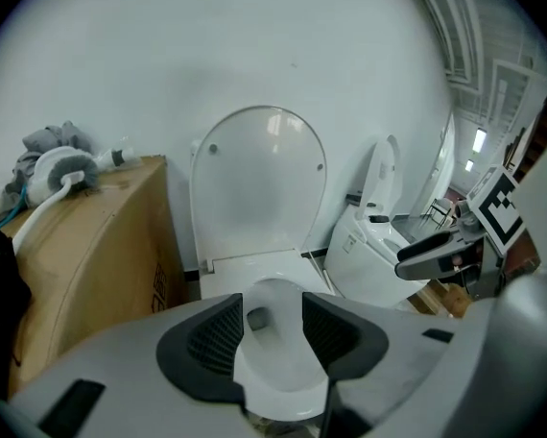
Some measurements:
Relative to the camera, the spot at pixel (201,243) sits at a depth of 33.3 cm.
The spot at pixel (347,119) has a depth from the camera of 58.3 cm.
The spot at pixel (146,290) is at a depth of 20.1 cm.
